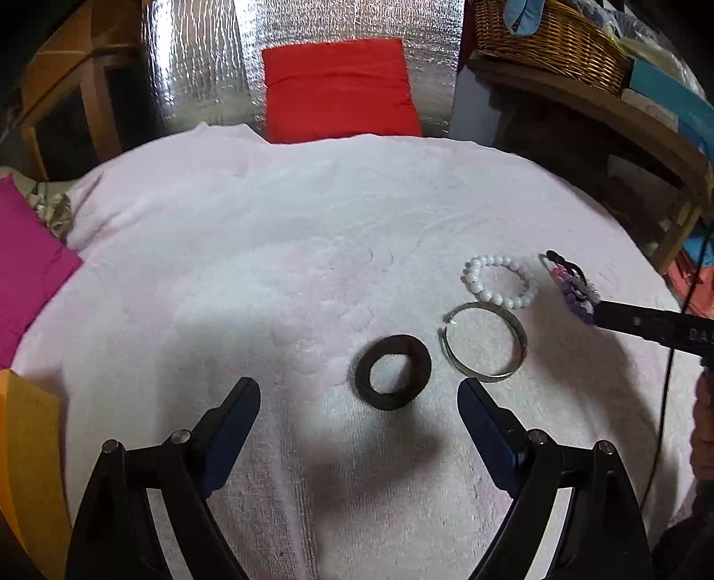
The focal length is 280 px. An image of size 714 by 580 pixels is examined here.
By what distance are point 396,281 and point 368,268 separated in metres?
0.026

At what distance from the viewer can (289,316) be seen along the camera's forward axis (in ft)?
0.625

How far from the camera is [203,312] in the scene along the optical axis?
0.194 m

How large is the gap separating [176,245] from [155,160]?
270 mm

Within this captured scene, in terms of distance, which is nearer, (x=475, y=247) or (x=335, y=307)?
(x=335, y=307)

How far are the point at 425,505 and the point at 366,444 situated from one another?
1.91 inches

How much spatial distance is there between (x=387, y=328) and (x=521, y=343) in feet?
0.333

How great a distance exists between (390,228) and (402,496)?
22.5 centimetres

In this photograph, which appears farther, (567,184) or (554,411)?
(567,184)

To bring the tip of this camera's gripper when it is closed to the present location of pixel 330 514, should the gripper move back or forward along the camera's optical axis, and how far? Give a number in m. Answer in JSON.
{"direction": "back", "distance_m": 0.020}

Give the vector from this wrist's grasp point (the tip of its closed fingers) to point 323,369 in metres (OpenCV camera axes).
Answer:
(-0.019, 0.004, 0.035)

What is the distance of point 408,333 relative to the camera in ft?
0.593

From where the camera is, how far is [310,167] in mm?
367

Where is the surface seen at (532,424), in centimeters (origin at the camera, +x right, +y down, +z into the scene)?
(11.2, 7.5, 13.6)

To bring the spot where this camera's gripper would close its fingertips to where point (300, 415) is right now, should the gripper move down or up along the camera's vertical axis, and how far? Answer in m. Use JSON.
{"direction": "down", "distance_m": 0.028}

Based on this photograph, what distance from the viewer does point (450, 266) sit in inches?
8.76

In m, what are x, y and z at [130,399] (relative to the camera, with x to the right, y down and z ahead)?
(-0.166, 0.069, 0.143)

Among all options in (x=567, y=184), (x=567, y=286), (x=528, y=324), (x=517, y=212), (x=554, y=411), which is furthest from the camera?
(x=567, y=184)

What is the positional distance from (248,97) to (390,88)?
43.5 centimetres

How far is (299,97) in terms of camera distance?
53.3 cm

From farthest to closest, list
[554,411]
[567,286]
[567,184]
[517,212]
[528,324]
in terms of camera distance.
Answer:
1. [567,184]
2. [517,212]
3. [567,286]
4. [528,324]
5. [554,411]

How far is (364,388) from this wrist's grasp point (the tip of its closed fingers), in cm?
2.8

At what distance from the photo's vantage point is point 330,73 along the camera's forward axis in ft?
1.738

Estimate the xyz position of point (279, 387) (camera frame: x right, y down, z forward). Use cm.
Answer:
(-4.6, 5.0, 15.7)

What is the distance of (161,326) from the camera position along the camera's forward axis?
7.31 inches

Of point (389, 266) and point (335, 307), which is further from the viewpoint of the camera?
point (389, 266)

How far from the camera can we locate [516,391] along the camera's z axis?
15.1 centimetres
